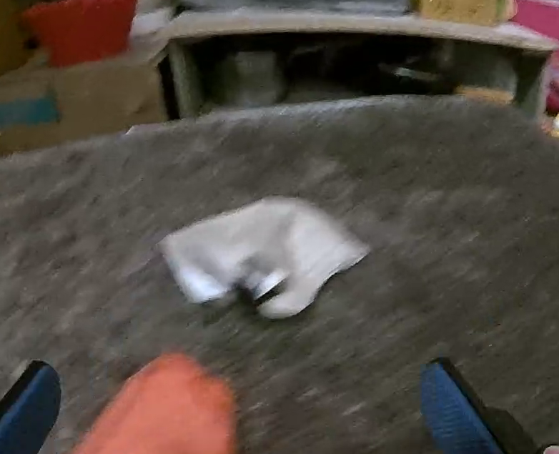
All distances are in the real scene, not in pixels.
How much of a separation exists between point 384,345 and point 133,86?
59.3cm

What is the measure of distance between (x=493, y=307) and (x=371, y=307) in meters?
0.073

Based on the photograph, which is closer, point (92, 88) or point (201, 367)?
point (201, 367)

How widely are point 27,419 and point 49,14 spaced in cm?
76.4

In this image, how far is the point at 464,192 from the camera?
1.075 ft

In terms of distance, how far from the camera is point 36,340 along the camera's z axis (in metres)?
0.215

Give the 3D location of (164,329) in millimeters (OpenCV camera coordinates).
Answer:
(-61, 55, 225)

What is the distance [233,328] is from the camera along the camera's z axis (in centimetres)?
22.6

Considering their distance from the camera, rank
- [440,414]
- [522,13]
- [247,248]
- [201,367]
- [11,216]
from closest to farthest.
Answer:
[440,414] → [201,367] → [247,248] → [11,216] → [522,13]

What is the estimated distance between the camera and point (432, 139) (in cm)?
40.6

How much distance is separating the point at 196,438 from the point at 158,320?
0.290 feet

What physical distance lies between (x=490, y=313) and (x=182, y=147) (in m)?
0.288

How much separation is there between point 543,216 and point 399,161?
0.433 ft

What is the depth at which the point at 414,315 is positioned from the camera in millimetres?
228

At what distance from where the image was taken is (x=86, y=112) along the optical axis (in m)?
0.672

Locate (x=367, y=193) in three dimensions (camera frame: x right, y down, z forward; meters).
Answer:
(0.067, -0.025, 0.329)

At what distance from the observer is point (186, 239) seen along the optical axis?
250mm

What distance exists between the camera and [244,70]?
0.854 m

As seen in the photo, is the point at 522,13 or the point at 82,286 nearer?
the point at 82,286

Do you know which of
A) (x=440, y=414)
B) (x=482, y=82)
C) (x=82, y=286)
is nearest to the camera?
(x=440, y=414)

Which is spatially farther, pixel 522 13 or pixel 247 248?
pixel 522 13

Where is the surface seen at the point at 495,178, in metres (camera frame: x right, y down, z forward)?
(0.184, -0.042, 0.343)

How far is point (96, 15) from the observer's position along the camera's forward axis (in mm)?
656
